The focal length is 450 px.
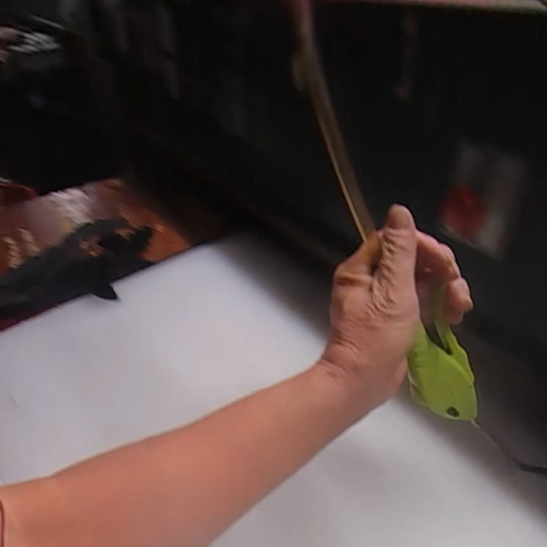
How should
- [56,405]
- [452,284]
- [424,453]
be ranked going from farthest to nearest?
1. [56,405]
2. [424,453]
3. [452,284]

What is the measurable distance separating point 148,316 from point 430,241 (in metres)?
0.43

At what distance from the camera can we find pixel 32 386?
520 mm

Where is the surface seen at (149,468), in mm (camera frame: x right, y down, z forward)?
(-77, 121, 278)

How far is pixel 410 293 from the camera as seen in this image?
0.945 feet

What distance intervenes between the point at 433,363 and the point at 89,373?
0.41 m

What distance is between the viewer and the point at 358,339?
11.43 inches

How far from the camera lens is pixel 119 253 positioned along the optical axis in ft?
2.49

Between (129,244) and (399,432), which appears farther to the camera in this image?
(129,244)

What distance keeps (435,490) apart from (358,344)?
0.20 metres

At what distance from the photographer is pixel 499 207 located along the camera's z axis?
1.217 feet

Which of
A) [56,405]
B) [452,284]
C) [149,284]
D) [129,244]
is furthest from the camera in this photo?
[129,244]

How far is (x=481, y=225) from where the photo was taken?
0.39m

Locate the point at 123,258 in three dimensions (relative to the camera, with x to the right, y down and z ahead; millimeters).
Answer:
(-248, -25, 740)

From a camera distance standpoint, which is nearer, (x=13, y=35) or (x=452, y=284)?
(x=452, y=284)

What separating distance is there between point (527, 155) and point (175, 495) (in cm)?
34.5

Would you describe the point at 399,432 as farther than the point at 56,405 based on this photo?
No

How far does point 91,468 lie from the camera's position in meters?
0.28

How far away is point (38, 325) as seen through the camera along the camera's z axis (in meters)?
0.61

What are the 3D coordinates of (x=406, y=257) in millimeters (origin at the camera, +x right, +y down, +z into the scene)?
(88, -10, 295)

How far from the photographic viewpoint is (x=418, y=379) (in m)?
0.33

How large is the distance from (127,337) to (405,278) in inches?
16.48

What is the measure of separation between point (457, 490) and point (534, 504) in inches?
2.42
